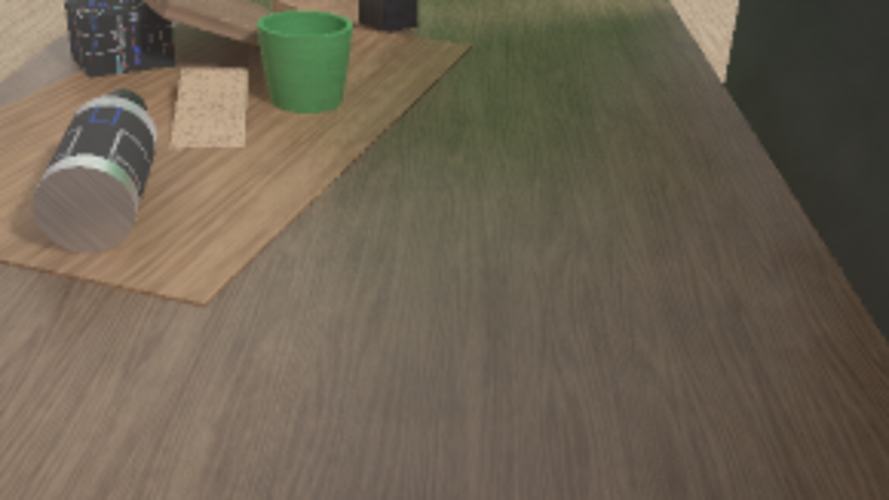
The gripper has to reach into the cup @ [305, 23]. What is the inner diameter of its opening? 64 mm.
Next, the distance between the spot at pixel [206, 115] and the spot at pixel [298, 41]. 88 mm.
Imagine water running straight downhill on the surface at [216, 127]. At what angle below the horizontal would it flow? 10°.
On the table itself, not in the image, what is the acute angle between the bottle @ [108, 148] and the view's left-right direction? 82°.
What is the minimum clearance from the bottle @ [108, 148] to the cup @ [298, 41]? 108 mm.
